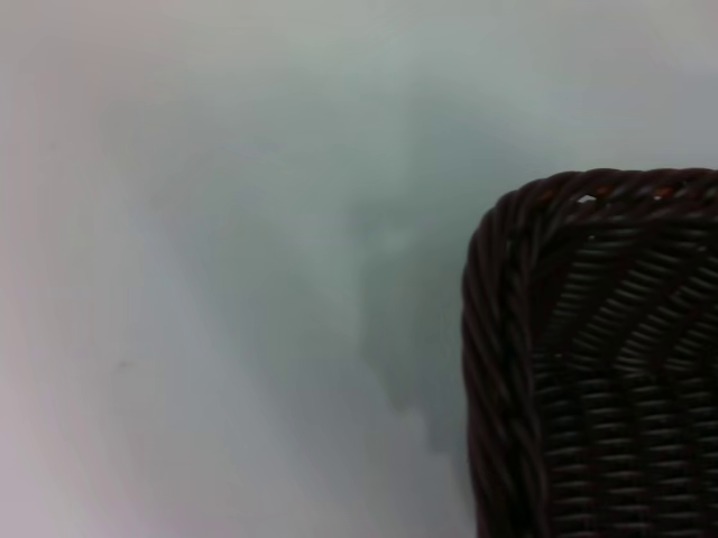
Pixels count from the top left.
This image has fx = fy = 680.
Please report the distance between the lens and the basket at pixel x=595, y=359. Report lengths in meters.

0.295 m

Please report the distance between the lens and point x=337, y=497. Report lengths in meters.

0.279 m

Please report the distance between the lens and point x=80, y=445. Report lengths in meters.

0.275 m

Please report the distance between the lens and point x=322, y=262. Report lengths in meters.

0.312 m

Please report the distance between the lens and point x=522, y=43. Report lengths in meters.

0.368 m

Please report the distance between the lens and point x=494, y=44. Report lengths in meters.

0.366 m

